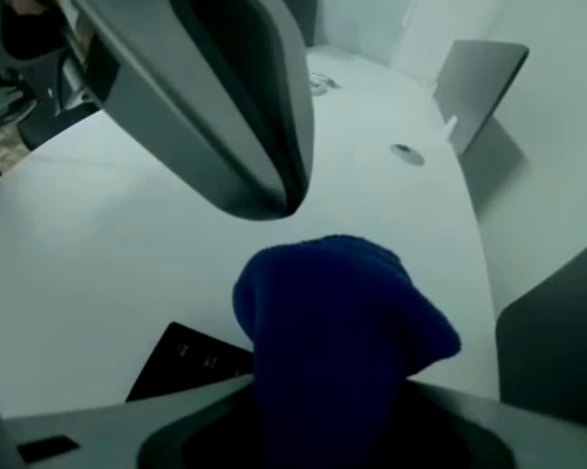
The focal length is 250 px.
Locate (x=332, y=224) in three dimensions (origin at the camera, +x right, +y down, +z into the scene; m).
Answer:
(0.040, -0.010, 0.255)

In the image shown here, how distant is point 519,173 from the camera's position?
1.356 ft

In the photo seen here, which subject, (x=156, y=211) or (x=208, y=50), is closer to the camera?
(x=208, y=50)

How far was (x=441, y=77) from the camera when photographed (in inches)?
30.92

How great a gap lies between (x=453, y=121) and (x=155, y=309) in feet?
2.120

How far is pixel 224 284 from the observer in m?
0.192

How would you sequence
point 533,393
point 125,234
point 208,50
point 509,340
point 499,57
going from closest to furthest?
point 208,50
point 533,393
point 509,340
point 125,234
point 499,57

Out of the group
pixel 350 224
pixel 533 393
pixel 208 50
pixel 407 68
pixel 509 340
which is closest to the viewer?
pixel 208 50

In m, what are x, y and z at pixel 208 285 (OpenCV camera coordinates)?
(-0.067, 0.039, 0.190)

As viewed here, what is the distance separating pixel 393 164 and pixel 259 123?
0.344m

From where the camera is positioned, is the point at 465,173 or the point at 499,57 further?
the point at 465,173

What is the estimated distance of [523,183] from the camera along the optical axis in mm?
393

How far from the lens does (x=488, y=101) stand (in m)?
0.335

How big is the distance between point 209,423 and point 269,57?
0.402 feet

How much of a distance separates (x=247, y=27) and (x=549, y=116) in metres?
0.645

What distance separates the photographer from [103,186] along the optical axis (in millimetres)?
253

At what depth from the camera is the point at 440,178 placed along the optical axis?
36.8 cm

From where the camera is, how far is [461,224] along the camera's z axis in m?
0.291

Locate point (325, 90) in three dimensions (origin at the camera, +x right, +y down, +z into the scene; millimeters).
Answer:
(69, -344, 549)

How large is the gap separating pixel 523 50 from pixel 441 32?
98.1 centimetres

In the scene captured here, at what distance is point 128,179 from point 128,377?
0.212m

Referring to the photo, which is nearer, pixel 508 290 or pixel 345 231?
pixel 345 231

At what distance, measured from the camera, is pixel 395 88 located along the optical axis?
761 mm
